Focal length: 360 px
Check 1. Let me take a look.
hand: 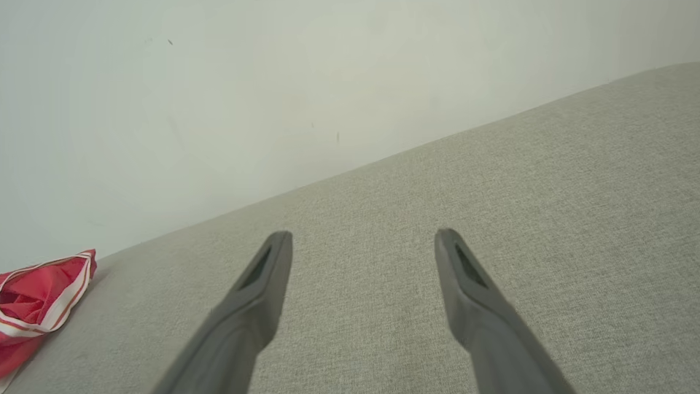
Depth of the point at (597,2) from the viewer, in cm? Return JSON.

{"value_cm": 51.4}

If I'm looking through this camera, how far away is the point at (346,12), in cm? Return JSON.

{"value_cm": 56.5}

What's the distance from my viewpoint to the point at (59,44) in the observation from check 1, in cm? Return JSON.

{"value_cm": 63.8}

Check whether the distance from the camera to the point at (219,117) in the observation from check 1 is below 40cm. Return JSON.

{"value": false}

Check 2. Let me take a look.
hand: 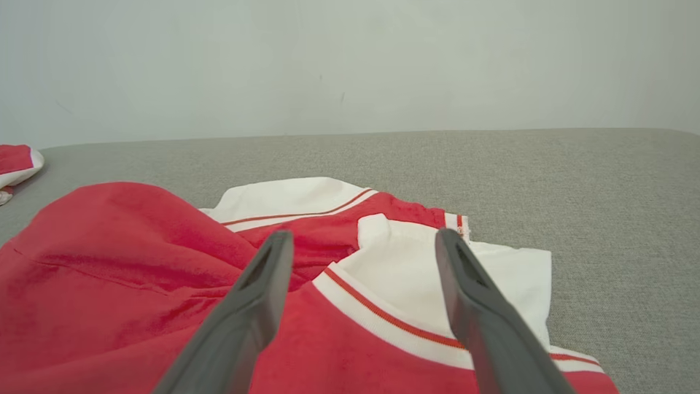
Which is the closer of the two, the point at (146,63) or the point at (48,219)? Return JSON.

{"value": "point at (48,219)"}

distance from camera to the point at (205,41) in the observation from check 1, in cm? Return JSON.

{"value_cm": 60.9}

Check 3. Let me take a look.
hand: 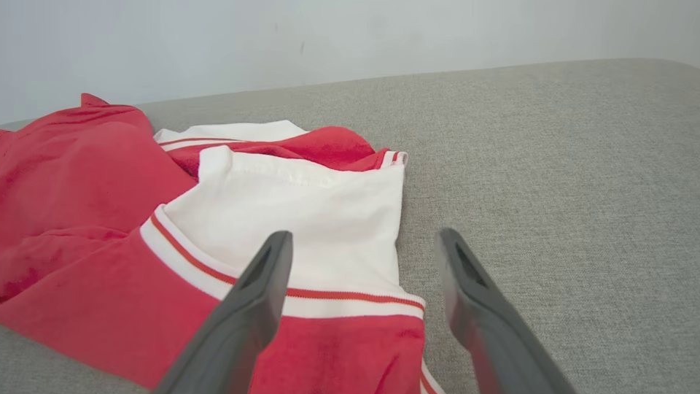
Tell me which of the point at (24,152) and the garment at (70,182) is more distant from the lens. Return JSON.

{"value": "point at (24,152)"}

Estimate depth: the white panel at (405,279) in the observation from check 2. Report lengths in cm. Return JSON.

{"value_cm": 20.7}

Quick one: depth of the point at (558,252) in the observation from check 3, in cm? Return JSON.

{"value_cm": 18.5}

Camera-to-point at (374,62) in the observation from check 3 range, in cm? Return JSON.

{"value_cm": 59.9}

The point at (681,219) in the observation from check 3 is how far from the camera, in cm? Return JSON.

{"value_cm": 19.0}

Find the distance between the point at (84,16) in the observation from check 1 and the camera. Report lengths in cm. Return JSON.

{"value_cm": 61.3}

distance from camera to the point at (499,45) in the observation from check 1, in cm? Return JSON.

{"value_cm": 55.8}

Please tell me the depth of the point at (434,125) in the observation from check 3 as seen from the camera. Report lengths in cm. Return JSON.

{"value_cm": 30.1}

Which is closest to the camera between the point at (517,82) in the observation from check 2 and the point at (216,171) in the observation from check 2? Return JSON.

{"value": "point at (216,171) in the observation from check 2"}

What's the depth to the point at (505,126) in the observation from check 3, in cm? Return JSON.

{"value_cm": 28.7}

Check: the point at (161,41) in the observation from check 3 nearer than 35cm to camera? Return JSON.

{"value": false}

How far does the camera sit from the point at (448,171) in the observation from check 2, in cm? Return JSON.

{"value_cm": 35.1}

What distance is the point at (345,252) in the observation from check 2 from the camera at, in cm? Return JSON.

{"value_cm": 23.6}

